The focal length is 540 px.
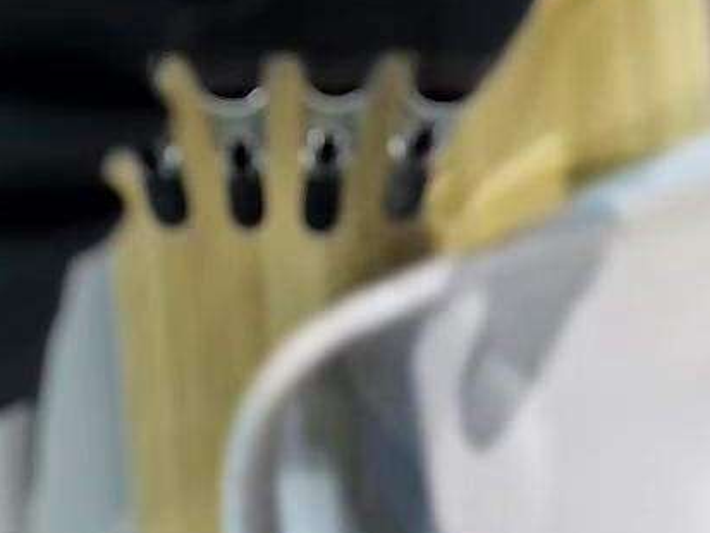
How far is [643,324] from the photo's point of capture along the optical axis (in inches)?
7.52

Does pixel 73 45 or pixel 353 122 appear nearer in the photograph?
pixel 73 45

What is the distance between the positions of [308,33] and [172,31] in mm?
23

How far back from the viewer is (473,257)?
0.155 metres

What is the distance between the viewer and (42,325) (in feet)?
0.247

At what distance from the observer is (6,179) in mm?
58

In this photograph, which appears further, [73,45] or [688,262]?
[688,262]

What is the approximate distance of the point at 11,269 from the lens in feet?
0.214

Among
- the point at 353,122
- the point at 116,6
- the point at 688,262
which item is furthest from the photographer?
the point at 688,262

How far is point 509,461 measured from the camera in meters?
0.212

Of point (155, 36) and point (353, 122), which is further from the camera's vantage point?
point (353, 122)

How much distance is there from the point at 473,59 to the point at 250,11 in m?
0.037

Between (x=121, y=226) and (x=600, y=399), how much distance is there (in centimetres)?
18.2

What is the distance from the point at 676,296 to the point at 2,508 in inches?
7.55

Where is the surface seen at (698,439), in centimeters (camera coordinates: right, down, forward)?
(11.4, 5.8, 19.2)

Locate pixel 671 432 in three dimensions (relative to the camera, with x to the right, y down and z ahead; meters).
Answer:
(0.107, 0.057, 0.194)

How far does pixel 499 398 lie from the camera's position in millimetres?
212

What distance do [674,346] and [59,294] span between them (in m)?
0.189

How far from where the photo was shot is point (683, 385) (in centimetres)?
19.3

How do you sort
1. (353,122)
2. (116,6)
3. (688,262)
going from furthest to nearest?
(688,262) → (353,122) → (116,6)

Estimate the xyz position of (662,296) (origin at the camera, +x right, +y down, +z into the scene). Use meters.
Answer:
(0.097, 0.010, 0.184)

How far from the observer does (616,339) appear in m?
0.195

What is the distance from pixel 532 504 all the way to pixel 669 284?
0.094m
